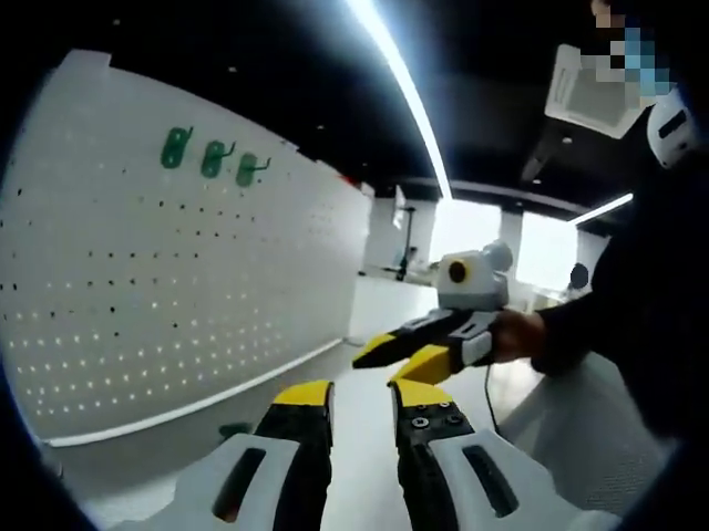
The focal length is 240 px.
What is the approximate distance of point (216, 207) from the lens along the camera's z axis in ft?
0.739

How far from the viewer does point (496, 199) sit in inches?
172.49

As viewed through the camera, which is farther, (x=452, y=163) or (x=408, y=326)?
(x=452, y=163)

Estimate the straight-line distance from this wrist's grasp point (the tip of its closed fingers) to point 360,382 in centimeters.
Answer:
31.3

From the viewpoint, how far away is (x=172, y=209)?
176 millimetres

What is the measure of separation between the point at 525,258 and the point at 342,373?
5198mm

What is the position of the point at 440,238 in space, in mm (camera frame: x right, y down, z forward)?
(1833, -728, 5019)

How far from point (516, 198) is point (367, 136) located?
3.489m

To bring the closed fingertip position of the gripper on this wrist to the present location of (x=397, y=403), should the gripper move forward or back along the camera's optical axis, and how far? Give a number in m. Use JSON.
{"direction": "back", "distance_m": 0.040}

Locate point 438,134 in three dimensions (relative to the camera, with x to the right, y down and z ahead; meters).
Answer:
(1.187, -2.033, 2.937)

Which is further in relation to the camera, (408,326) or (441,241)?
(441,241)

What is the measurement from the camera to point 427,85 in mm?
1912

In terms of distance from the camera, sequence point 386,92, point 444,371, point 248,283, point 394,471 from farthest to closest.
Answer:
point 386,92 > point 248,283 > point 394,471 > point 444,371

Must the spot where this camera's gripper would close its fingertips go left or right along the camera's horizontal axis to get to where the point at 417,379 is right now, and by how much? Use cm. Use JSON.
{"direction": "right", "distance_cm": 4.2}

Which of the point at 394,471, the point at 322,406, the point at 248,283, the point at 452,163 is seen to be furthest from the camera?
the point at 452,163

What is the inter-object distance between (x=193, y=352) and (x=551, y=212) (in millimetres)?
5881

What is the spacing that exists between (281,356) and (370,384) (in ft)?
0.547

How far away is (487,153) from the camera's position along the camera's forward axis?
3043 mm

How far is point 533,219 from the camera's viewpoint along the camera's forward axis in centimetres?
402.4

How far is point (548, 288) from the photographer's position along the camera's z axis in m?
3.816

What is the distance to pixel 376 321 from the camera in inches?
31.06

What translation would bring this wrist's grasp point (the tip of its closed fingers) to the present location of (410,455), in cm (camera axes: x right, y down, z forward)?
(1.8, 0.4, -7.2)

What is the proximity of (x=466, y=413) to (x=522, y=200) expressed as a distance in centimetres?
541.5

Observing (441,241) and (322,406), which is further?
(441,241)

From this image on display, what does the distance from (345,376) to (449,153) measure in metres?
4.032

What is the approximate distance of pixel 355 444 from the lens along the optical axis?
238 mm

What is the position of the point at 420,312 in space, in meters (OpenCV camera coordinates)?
(0.274, 0.184, 1.006)
